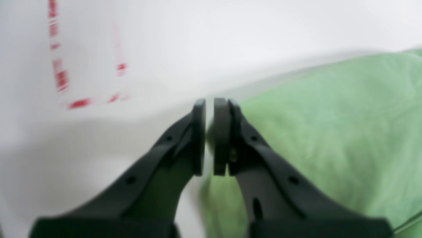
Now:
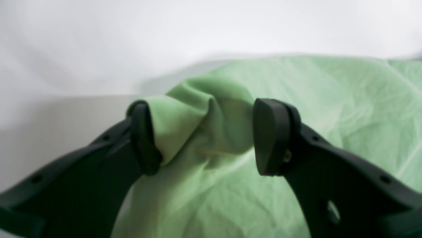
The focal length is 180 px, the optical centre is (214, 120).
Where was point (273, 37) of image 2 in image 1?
[316, 32]
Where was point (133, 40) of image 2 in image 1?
[225, 51]
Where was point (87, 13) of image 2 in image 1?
[201, 42]
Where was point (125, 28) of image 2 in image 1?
[220, 46]
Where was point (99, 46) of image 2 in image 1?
[208, 58]
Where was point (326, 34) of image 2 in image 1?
[365, 20]
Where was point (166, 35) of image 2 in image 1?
[243, 45]
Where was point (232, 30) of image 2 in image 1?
[285, 34]
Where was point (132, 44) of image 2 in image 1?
[224, 54]
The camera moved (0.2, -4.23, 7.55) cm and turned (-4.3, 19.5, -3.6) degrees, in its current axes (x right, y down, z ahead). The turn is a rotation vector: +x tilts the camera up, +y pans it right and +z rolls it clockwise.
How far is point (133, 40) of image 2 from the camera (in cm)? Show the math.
Same point in image 1: (225, 51)
Lens distortion: small
Without the rotation = (225, 51) rotated by (4.3, -19.5, 3.6) degrees = (167, 31)
Parallax in x = 167 - 133 = 34 px
Pixels from centre = 167 - 214 = -47 px
Depth = (focal length * move right - pixels from centre * move ahead) / parallax = (180 * 0.2 - (-47) * 7.55) / 34 = (36 - (-354.85)) / 34 = 390.85 / 34 = 11.5 cm
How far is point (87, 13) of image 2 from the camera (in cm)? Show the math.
Same point in image 1: (201, 42)
Lens distortion: small
Without the rotation = (201, 42) rotated by (4.3, -19.5, 3.6) degrees = (140, 15)
Parallax in x = 140 - 87 = 53 px
Pixels from centre = 140 - 214 = -74 px
Depth = (focal length * move right - pixels from centre * move ahead) / parallax = (180 * 0.2 - (-74) * 7.55) / 53 = (36 - (-558.7)) / 53 = 594.7 / 53 = 11.2 cm
